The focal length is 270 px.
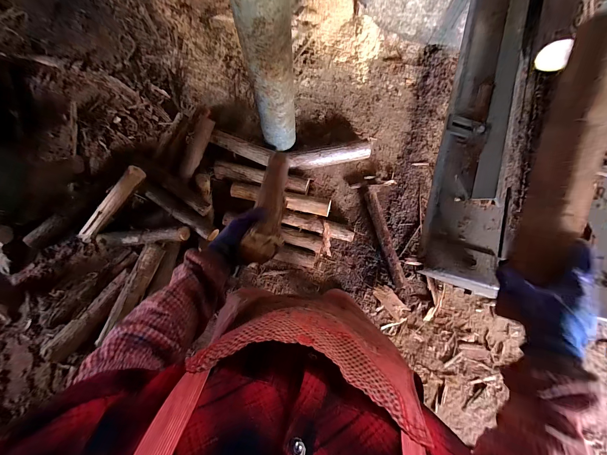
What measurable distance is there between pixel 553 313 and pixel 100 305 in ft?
5.39

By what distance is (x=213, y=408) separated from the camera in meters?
0.20

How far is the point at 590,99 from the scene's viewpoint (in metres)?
0.42

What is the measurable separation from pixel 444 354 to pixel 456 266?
3.563 feet

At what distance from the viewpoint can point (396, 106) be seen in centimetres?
163.3

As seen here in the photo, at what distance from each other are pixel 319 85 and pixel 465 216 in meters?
1.40

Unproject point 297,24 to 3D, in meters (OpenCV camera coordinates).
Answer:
(-0.037, -1.283, 1.718)

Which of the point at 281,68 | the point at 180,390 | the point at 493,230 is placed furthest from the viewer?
the point at 281,68

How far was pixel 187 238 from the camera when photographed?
4.240 ft

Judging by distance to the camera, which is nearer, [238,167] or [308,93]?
[238,167]

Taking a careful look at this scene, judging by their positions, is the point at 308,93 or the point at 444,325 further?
the point at 308,93

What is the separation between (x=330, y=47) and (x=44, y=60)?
1662mm

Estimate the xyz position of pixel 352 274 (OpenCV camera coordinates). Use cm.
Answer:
(25.3, 24.1, 140.4)

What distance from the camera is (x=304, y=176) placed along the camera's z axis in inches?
55.77

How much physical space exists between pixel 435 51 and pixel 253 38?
57.76 inches

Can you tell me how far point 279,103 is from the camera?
104.5 cm

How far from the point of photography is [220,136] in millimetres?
1455

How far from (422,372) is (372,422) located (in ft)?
4.42

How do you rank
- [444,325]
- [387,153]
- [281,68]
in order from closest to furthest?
1. [281,68]
2. [444,325]
3. [387,153]

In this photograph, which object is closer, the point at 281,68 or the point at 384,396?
the point at 384,396

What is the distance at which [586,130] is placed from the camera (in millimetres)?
414

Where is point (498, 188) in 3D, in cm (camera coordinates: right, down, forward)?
(37.8, -7.6, 52.8)

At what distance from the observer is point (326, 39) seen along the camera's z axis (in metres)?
1.69
